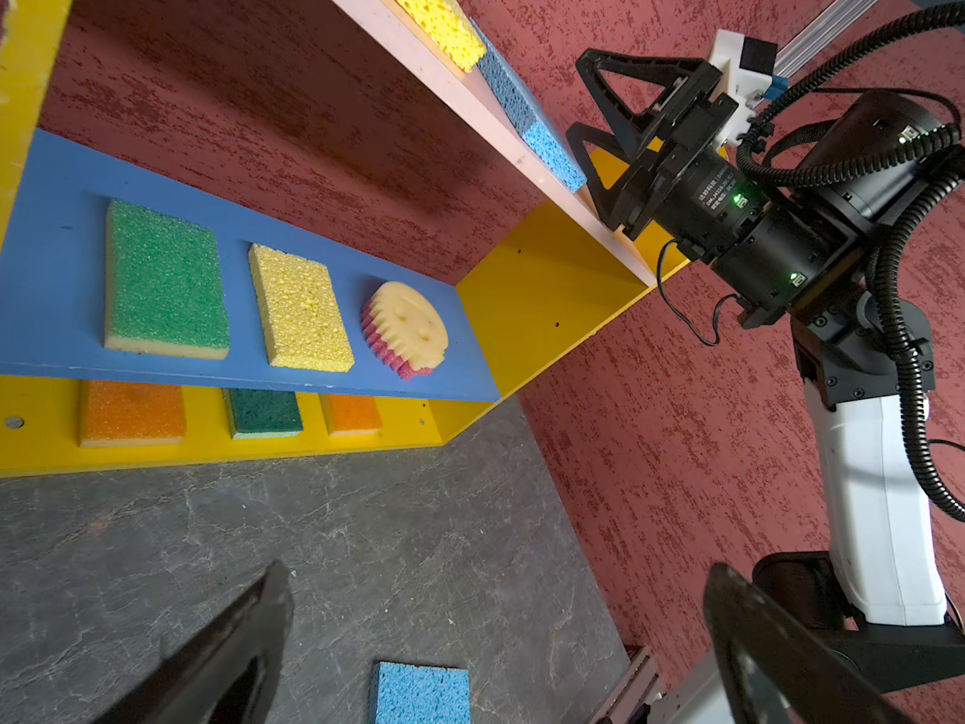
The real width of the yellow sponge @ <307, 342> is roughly 8 centimeters.
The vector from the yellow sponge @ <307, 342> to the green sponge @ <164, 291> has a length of 11 centimeters.
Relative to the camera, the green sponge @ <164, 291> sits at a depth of 30 centimeters.
